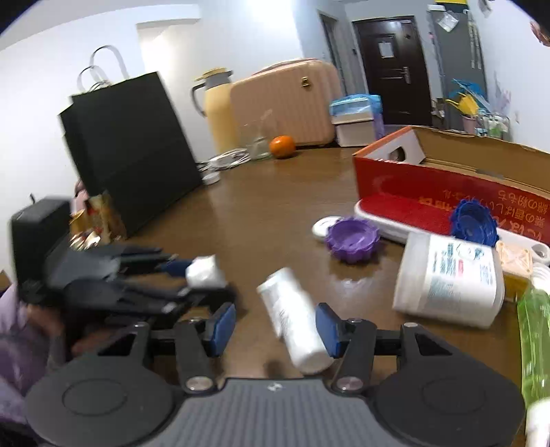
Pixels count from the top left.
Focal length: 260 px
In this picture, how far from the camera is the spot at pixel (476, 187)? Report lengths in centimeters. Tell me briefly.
18.7 cm from the camera.
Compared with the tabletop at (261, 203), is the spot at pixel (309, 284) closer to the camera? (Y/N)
Y.
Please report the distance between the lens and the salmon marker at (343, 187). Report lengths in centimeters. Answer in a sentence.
I don't see the salmon marker anywhere in the frame.
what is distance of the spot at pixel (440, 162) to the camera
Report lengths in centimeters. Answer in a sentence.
That's 38.2 cm.
